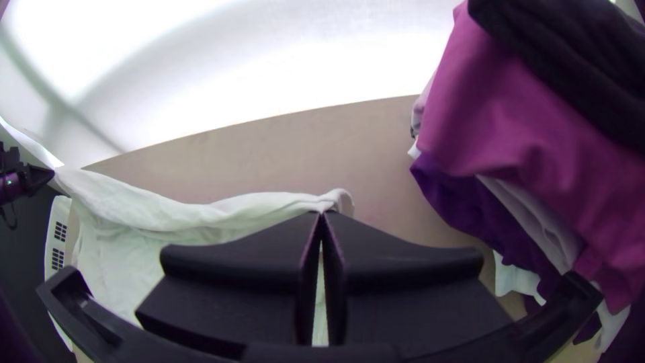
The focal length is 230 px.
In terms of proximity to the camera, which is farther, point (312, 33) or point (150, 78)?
point (150, 78)

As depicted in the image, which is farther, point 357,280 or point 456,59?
point 456,59

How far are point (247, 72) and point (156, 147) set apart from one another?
0.22 meters

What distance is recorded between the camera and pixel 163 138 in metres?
0.35

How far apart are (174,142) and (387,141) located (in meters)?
0.33

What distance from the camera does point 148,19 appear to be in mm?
211

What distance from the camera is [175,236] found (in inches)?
8.11

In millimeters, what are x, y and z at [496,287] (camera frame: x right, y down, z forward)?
(156, 119, 136)

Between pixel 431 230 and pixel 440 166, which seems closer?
pixel 440 166

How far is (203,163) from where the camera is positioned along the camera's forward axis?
0.29 meters

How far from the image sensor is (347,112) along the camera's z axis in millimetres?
281

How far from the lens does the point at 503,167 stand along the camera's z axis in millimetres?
68

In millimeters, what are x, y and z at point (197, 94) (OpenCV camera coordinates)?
(-217, -103, 347)

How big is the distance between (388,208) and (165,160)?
33.7 cm

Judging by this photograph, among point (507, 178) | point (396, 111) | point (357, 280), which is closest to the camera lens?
point (357, 280)

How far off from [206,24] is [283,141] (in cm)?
19.6

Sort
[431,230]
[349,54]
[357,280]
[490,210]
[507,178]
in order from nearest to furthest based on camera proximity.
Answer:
[357,280], [507,178], [490,210], [431,230], [349,54]

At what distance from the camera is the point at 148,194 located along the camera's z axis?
22.0 cm

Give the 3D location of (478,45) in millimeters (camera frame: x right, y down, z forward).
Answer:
(69, -48, 77)

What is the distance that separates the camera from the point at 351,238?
0.06 meters

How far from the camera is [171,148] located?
1.059ft

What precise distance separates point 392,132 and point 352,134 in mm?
47

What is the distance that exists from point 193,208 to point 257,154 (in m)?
0.11
